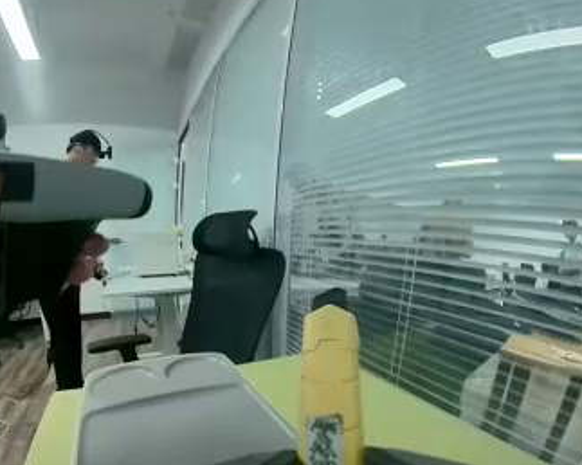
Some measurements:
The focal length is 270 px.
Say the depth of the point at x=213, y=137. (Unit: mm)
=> 1805 mm.
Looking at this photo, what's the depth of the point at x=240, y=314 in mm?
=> 857 mm.
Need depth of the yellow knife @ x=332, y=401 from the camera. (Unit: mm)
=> 98 mm.
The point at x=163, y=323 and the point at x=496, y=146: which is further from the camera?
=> The point at x=163, y=323.
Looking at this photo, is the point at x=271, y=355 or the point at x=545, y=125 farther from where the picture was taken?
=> The point at x=271, y=355.
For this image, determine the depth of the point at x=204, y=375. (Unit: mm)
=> 308 mm.
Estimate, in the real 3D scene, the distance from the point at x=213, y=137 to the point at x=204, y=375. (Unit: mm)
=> 1736 mm.
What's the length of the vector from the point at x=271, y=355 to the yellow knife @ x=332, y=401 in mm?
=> 957 mm.
